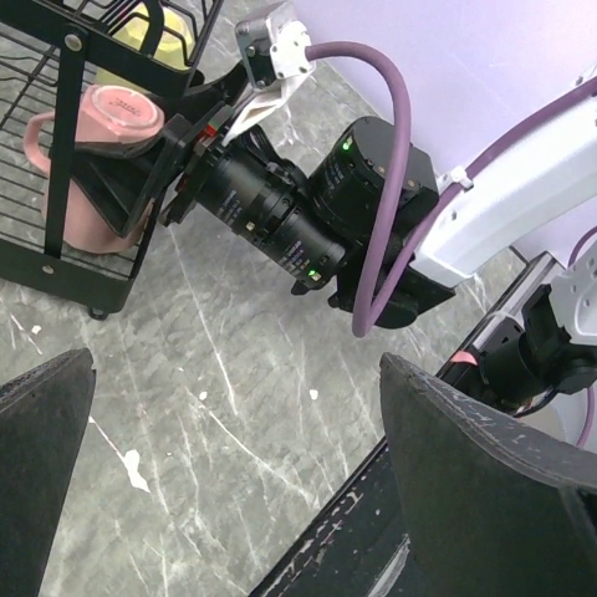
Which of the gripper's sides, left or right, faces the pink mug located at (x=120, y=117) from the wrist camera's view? left
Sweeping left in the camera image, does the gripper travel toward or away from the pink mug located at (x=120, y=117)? toward
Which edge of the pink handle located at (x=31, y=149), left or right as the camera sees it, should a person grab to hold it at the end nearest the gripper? right
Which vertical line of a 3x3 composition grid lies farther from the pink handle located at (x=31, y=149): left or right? right
